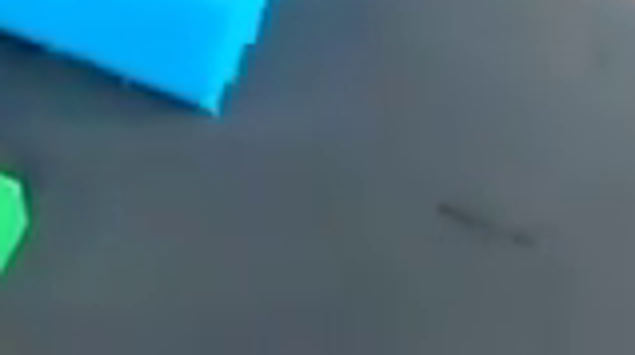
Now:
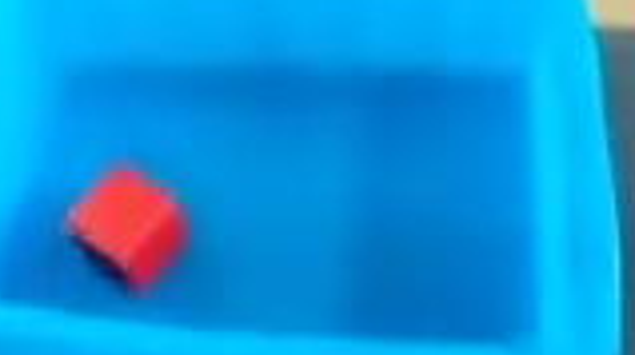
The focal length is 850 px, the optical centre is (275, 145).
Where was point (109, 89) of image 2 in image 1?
out of view
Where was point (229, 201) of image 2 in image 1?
out of view
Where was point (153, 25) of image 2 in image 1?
out of view
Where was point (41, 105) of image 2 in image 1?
out of view
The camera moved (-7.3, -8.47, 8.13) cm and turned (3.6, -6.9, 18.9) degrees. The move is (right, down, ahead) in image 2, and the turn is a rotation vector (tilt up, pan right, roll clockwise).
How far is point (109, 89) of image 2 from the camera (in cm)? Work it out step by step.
Same point in image 1: out of view, so can't triangulate
Estimated depth ≈ 36.4 cm
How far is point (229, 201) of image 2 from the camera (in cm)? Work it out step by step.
Same point in image 1: out of view, so can't triangulate
Estimated depth ≈ 32.7 cm
